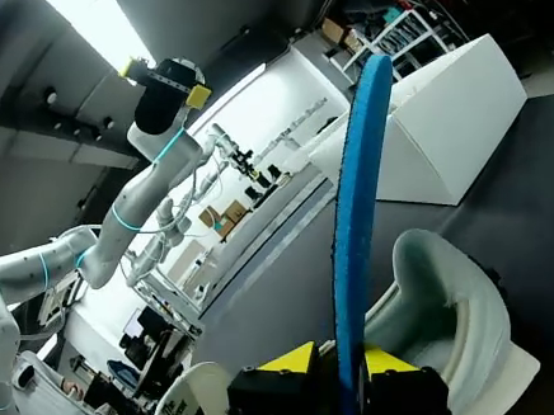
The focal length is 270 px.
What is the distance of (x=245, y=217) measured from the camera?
14.352 feet

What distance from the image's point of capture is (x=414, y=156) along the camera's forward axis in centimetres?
27.8

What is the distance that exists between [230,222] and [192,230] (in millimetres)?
680

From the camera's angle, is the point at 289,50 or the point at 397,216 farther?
the point at 289,50

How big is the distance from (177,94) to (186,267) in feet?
14.74

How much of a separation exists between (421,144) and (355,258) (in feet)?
0.78

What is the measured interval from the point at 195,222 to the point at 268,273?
3890mm

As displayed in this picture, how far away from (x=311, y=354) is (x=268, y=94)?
194.01 inches

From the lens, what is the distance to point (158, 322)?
74.90 inches

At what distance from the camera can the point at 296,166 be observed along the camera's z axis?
2.53m

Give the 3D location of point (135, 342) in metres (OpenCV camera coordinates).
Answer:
(-2.624, 2.143, 3.769)

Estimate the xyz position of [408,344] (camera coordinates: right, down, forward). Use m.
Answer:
(0.081, 0.087, 0.137)

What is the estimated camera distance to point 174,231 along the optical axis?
1585mm

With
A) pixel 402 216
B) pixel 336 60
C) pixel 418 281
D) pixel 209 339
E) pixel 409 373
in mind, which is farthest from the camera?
pixel 336 60

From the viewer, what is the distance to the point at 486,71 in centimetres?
27.0

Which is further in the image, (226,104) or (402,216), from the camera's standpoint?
(226,104)

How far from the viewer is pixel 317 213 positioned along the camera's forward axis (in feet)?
2.49

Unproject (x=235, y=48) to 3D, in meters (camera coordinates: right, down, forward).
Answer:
(-0.917, -2.923, 4.289)

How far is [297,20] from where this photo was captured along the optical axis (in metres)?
4.10

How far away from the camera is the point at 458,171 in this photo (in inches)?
10.67

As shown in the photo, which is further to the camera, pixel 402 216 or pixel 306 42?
pixel 306 42

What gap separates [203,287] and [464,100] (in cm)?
263.9

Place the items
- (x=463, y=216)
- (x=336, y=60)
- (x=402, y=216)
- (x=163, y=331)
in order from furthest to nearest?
(x=336, y=60) → (x=163, y=331) → (x=402, y=216) → (x=463, y=216)
